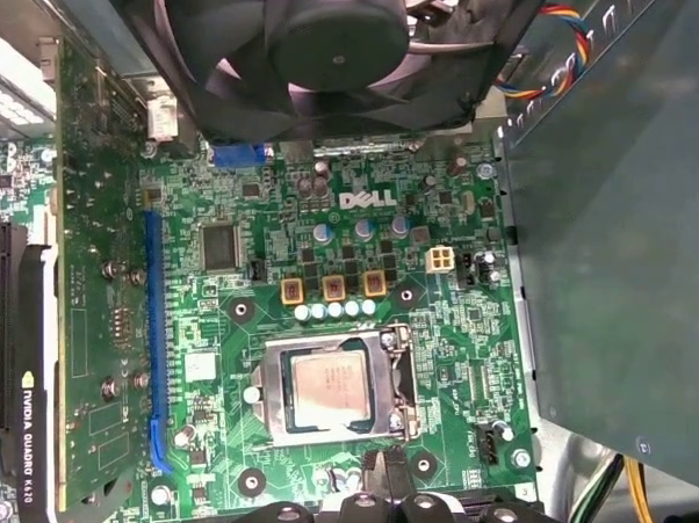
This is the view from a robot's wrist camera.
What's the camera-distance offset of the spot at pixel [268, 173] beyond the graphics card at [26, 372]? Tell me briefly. Approximately 8 centimeters.
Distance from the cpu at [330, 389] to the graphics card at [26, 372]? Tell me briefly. roughly 11 centimeters
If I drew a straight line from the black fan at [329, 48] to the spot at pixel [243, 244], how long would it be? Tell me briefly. Around 11 centimeters.
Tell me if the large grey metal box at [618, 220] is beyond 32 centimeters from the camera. nope
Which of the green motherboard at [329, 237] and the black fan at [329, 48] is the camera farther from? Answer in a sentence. The green motherboard, it's more distant.
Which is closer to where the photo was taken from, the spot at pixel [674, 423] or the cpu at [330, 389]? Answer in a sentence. The spot at pixel [674, 423] sits closer.
